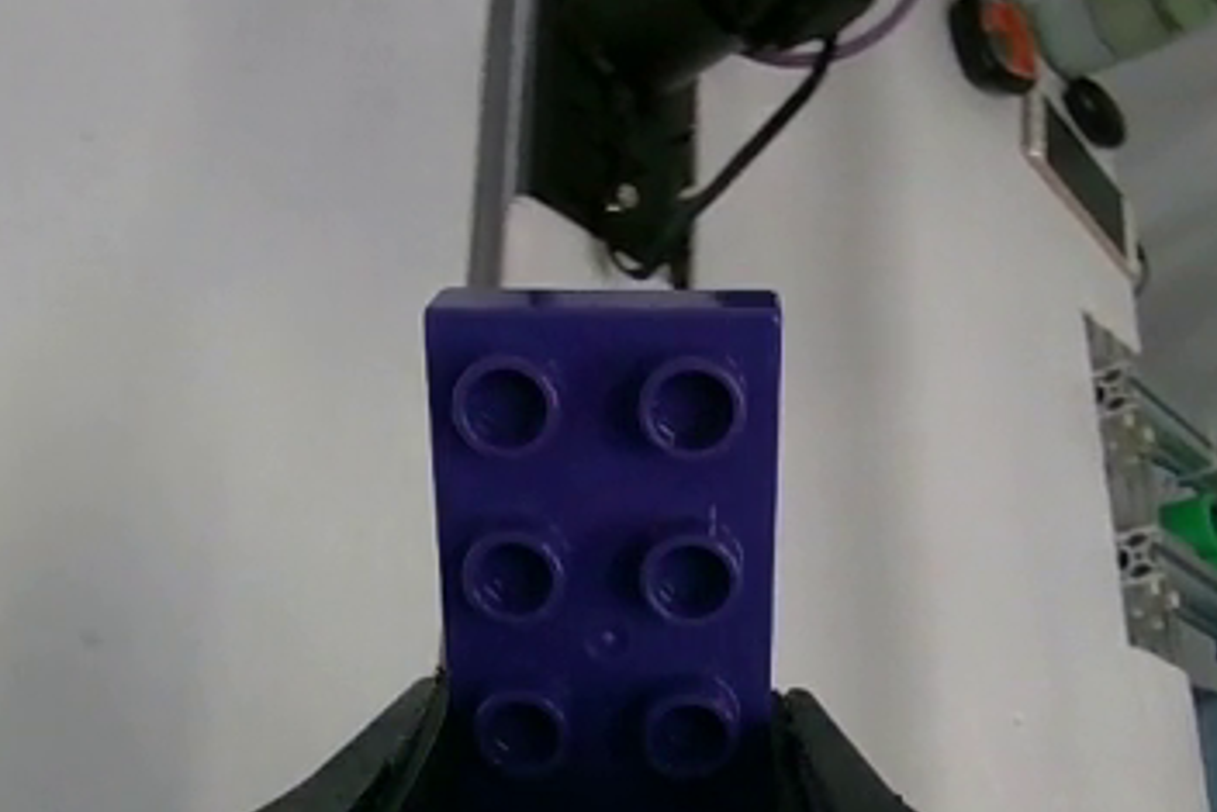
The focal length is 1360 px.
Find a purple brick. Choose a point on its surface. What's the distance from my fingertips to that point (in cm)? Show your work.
Where the fingertips would meet: pixel (615, 712), depth ≈ 14.9 cm
Purple brick: pixel (610, 423), depth ≈ 11.9 cm
Forward = object depth - fingertip depth = 11.9 - 14.9 = -3.0 cm
Right of the fingertips ≈ 0.1 cm
Down from the fingertips ≈ -2.9 cm
Distance = √(forward² + right² + down²) = √((-3.0)² + 0.1² + (-2.9)²) = 4.2 cm
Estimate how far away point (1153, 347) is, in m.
1.418
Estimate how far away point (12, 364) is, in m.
0.344
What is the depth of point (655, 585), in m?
0.122
